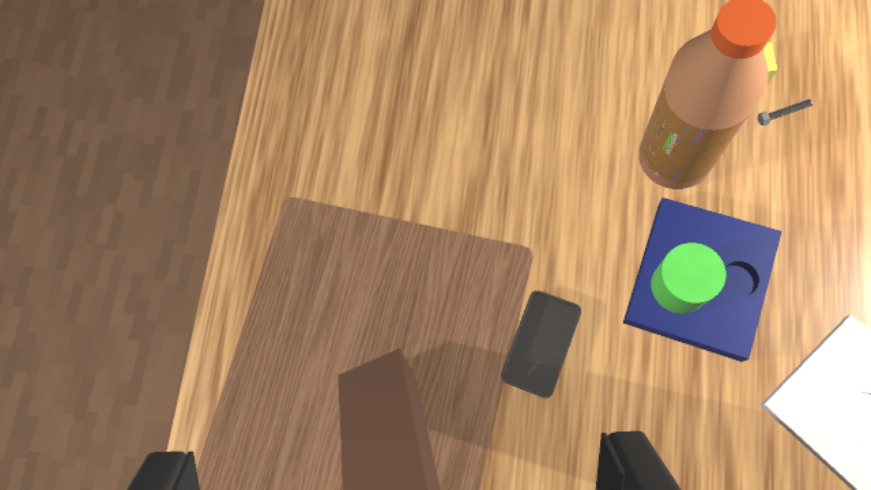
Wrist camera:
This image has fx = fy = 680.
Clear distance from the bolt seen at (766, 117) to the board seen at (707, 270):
0.084 m
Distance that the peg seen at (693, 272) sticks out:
0.042 m
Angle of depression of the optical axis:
73 degrees
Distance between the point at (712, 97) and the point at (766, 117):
0.159 m
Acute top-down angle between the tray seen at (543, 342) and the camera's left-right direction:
68 degrees
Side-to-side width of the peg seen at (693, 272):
0.041 m
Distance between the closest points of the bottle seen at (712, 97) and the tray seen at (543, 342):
0.117 m
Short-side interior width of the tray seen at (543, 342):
0.037 m
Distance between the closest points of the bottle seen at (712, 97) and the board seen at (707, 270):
0.015 m
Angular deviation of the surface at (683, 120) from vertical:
0 degrees
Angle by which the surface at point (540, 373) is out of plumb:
90 degrees
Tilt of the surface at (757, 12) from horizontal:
0 degrees
